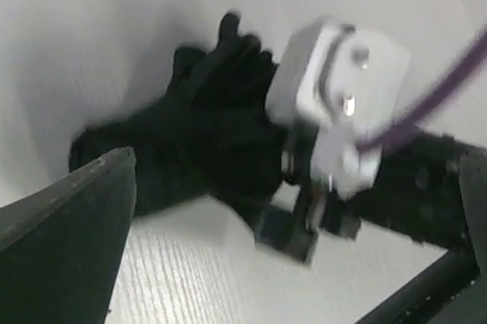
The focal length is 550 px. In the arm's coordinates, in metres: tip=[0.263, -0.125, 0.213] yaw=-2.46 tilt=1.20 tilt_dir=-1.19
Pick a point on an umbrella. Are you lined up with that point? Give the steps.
Umbrella: at (194, 128)
Spot straight below the gripper: (76, 179)
Offset right in the image ≈ 0.037 m
Offset up in the image ≈ 0.024 m
Image right, in the arm's axes = (cos(yaw), sin(yaw)) = (cos(-2.46), sin(-2.46)) = (-0.777, -0.630)
Image up, in the arm's axes = (-sin(yaw), cos(yaw)) = (0.630, -0.777)
Move = offset right × image right + offset up × image up = 0.037 × (-0.777, -0.630) + 0.024 × (0.630, -0.777) = (-0.014, -0.042) m
New position = tip + move = (0.263, -0.125) + (-0.014, -0.042) = (0.249, -0.167) m
Length of the move = √((-0.014)² + (-0.042)²) = 0.044 m
Lined up (within 0.02 m)? 0.044 ≥ 0.02, so no
